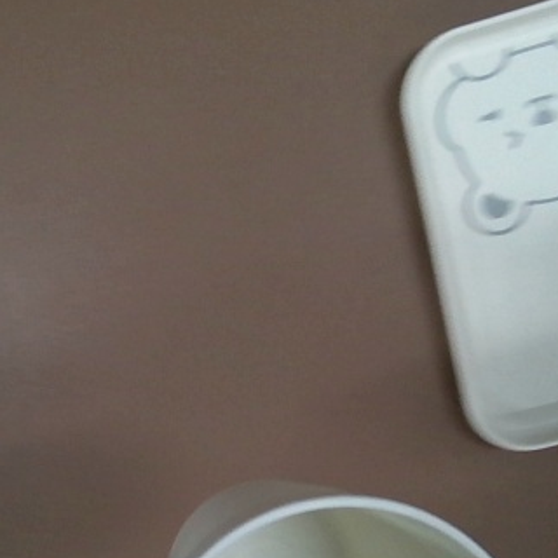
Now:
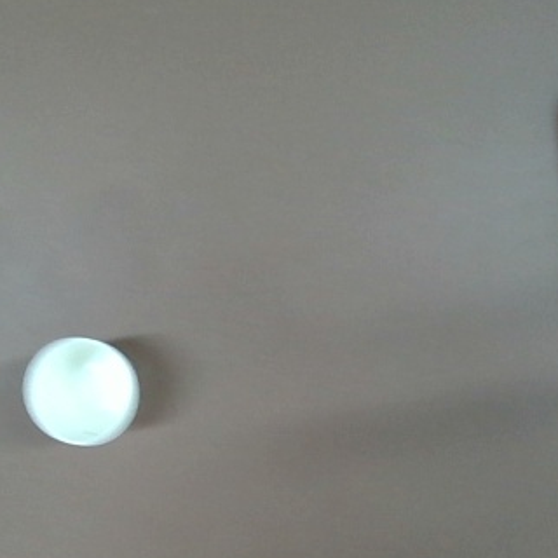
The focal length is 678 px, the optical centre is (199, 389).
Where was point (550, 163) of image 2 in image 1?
[378, 179]
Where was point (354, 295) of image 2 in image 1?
[102, 385]
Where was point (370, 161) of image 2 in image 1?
[107, 192]
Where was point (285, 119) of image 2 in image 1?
out of view
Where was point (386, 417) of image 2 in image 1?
[161, 551]
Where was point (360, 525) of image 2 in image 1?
out of view
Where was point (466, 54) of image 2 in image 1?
[238, 20]
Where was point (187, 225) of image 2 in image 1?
out of view
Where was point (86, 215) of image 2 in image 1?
out of view
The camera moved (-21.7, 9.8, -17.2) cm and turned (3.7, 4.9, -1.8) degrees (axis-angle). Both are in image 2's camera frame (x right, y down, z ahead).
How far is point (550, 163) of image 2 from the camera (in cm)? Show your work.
Same point in image 1: (378, 179)
Lens distortion: small
Corrected for the turn = (378, 179) rotated by (-3.7, -4.9, 1.8) degrees = (320, 234)
Parallax in x = 320 - 550 = -230 px
Pixels from centre = 320 - 199 = 121 px
Depth = (focal length * move right - pixels from centre * move ahead) / parallax = (678 * (-21.7) - 121 * (-17.2)) / (-230) = (-14712.6 - (-2081.2)) / (-230) = -12631.4 / (-230) = 54.9 cm
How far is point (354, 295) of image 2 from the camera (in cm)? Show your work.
Same point in image 1: (102, 385)
Lens distortion: small
Corrected for the turn = (102, 385) rotated by (-3.7, -4.9, 1.8) degrees = (41, 425)
Parallax in x = 41 - 354 = -313 px
Pixels from centre = 41 - 199 = -158 px
Depth = (focal length * move right - pixels from centre * move ahead) / parallax = (678 * (-21.7) - (-158) * (-17.2)) / (-313) = (-14712.6 - 2717.6) / (-313) = -17430.2 / (-313) = 55.7 cm
